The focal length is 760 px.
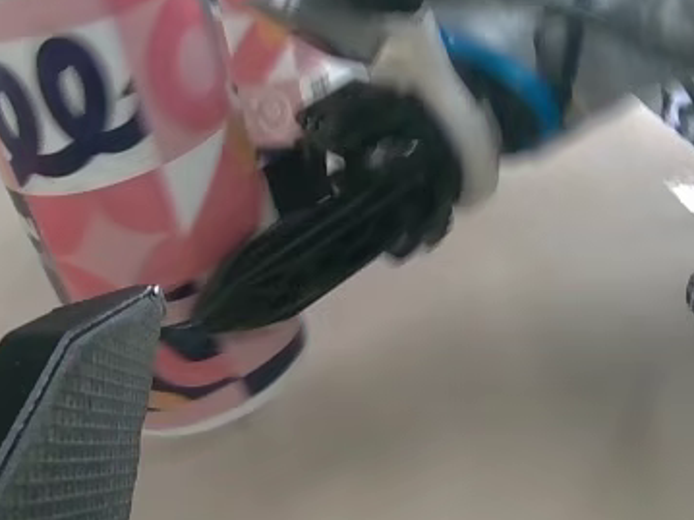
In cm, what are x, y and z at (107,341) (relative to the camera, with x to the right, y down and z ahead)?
(-2.6, 0.9, 8.3)

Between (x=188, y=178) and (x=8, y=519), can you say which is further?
(x=188, y=178)

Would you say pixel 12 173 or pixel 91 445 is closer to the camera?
pixel 91 445

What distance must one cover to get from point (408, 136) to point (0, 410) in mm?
214

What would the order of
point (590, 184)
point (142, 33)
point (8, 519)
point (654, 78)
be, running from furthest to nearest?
point (590, 184)
point (654, 78)
point (142, 33)
point (8, 519)

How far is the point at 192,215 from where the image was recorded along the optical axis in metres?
0.24

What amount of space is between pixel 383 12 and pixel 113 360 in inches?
7.98

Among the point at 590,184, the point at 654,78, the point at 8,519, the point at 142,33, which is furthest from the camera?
the point at 590,184

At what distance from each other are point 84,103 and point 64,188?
1.07 inches

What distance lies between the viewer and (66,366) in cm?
7.2

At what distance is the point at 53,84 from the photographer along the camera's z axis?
0.21 m

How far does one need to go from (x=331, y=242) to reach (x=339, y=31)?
7.7cm

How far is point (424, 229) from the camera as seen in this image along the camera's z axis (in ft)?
0.89

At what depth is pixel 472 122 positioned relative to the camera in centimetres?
26.7

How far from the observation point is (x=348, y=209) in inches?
10.04

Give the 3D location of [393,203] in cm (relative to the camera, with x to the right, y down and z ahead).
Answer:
(1.6, -1.9, 26.1)

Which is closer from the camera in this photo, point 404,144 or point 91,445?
point 91,445

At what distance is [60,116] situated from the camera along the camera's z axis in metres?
0.21

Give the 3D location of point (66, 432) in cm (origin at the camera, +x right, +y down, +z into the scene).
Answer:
(-2.6, 1.6, 7.1)

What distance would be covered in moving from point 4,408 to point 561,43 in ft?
0.84

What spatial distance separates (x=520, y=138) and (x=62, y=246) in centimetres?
16.5

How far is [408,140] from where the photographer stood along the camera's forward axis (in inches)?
10.49

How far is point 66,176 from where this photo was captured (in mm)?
224
